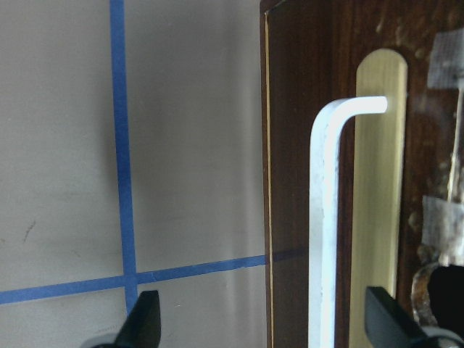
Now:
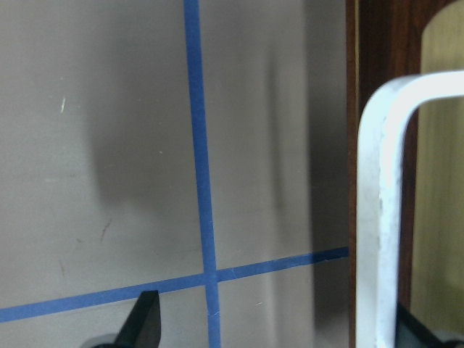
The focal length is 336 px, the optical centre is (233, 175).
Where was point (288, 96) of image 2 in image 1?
[207, 118]
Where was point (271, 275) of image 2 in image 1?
[189, 279]
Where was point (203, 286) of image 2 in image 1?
[122, 288]
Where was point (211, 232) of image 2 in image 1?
[131, 237]
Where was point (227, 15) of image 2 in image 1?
[150, 46]
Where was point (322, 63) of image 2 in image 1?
[238, 91]
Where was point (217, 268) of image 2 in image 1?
[137, 271]
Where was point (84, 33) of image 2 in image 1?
[16, 55]
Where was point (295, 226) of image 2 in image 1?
[213, 235]
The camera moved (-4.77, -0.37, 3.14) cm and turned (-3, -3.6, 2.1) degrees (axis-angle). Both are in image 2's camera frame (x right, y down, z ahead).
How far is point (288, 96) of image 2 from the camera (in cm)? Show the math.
In image 1: (207, 118)
Lens distortion: small
Corrected for the turn = (207, 118) rotated by (3, 3.6, -2.1) degrees = (226, 101)
Shift in x = 226 - 288 = -62 px
Pixels from centre = 226 - 233 = -7 px
Depth = (focal length * move right - pixels from centre * move ahead) / shift = (336 * (-4.77) - (-7) * 3.14) / (-62) = (-1602.72 - (-21.98)) / (-62) = -1580.74 / (-62) = 25.5 cm
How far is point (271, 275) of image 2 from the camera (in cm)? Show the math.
In image 1: (189, 279)
Lens distortion: small
Corrected for the turn = (189, 279) rotated by (3, 3.6, -2.1) degrees = (214, 261)
Shift in x = 214 - 271 = -57 px
Pixels from centre = 214 - 233 = -19 px
Depth = (focal length * move right - pixels from centre * move ahead) / shift = (336 * (-4.77) - (-19) * 3.14) / (-57) = (-1602.72 - (-59.66)) / (-57) = -1543.06 / (-57) = 27.1 cm
